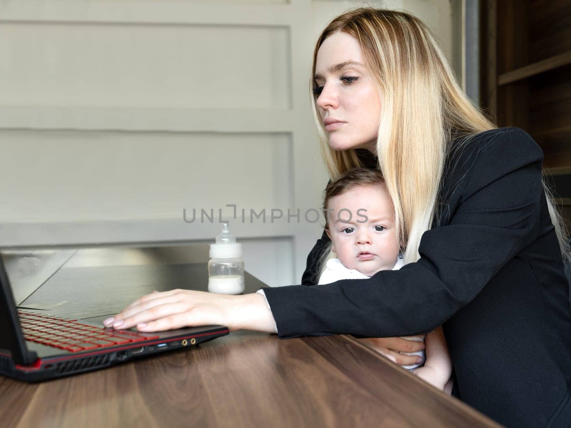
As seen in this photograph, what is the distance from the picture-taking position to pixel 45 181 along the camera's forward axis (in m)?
2.36

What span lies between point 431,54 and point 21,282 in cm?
111

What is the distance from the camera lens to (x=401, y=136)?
1.23 meters

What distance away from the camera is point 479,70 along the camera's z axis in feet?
8.00

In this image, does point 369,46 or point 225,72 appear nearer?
point 369,46

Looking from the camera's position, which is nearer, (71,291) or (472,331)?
(472,331)

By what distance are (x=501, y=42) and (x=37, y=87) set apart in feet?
6.32

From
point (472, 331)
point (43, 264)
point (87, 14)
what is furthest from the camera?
point (87, 14)

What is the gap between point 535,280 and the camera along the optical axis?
108 centimetres

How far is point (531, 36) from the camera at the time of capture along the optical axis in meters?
2.34

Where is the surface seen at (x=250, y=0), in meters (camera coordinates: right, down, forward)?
(-0.15, -0.94, 2.48)

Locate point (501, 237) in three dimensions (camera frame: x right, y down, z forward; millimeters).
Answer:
(357, 39, 946)

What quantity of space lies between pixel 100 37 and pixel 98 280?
1.37m

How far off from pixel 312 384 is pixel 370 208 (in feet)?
2.39

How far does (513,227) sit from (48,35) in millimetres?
2074

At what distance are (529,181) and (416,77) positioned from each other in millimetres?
374

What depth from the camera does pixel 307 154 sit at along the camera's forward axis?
8.02 ft

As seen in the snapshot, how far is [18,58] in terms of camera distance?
233 centimetres

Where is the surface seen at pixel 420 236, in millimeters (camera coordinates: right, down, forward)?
(269, 45, 1137)

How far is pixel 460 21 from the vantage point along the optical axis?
99.8 inches

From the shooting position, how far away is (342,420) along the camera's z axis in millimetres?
495

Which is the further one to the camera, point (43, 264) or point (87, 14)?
point (87, 14)

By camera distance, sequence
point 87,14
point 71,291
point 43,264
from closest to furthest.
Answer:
point 71,291
point 43,264
point 87,14
